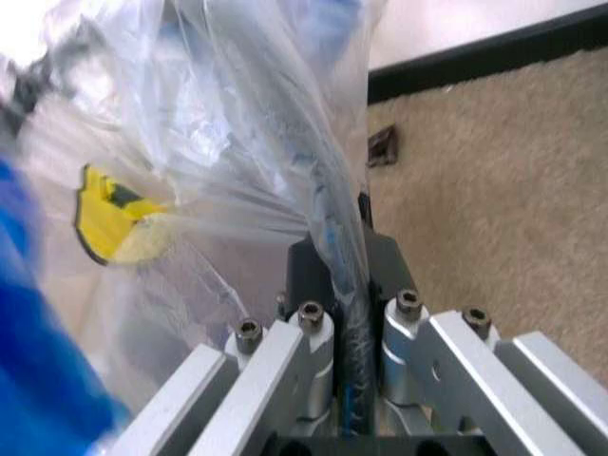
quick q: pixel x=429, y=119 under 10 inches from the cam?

no

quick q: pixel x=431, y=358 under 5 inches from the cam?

yes

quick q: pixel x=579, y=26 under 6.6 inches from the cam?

no

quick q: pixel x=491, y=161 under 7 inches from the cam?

no

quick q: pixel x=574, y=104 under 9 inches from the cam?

no

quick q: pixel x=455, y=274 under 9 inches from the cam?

no

